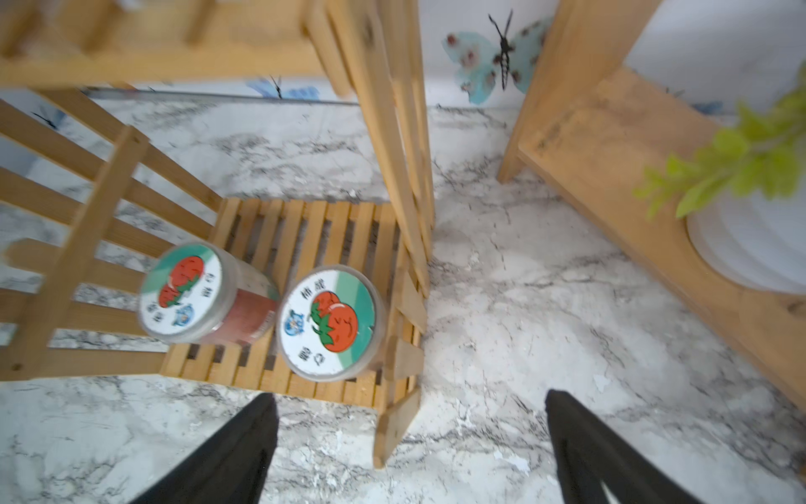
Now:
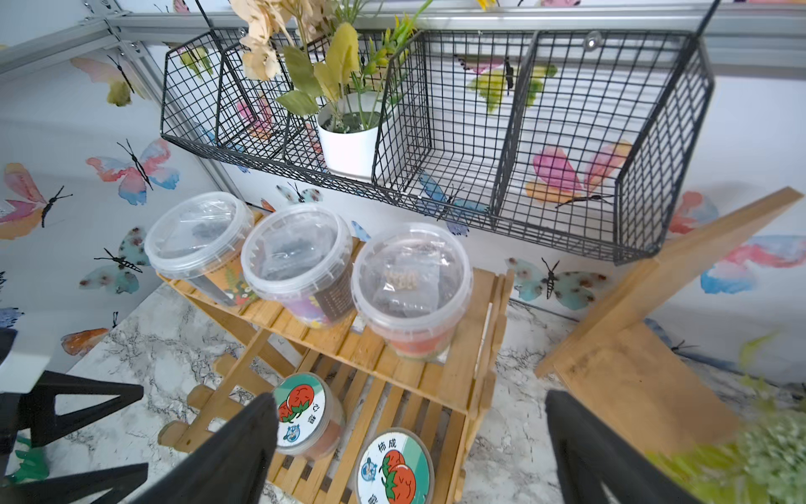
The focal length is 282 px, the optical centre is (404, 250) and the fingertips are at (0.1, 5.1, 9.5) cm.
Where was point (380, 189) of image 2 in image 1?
out of view
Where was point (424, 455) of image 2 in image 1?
[363, 284]
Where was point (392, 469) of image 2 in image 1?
[324, 313]
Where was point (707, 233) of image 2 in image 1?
out of view
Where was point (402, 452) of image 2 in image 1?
[334, 290]
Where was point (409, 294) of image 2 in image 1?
out of view
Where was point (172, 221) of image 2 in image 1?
out of view
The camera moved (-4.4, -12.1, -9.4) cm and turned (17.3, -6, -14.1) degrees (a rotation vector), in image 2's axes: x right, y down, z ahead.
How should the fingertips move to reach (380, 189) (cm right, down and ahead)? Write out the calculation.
In image 1: out of view, so can't triangulate
Depth by eye ≈ 26.1 cm
Right of the camera ≈ -2.2 cm
Down from the camera ≈ -5.3 cm
Offset = (right, down, depth) − fingertips = (-2.2, -5.3, 26.1) − (0.1, 5.1, 9.5) = (-2.3, -10.4, 16.6) cm
Between the fingers? no
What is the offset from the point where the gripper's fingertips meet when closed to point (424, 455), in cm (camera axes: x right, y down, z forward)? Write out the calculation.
In image 1: (363, 284)
Lens distortion: small, but non-square pixels can throw off triangulation
Depth by eye ≈ 30.3 cm
Right of the camera ≈ 2.1 cm
Down from the camera ≈ 20.6 cm
Offset = (right, down, depth) − fingertips = (2.1, 20.6, 30.3) − (0.1, 5.1, 9.5) = (2.0, 15.5, 20.8) cm
Between the fingers? no
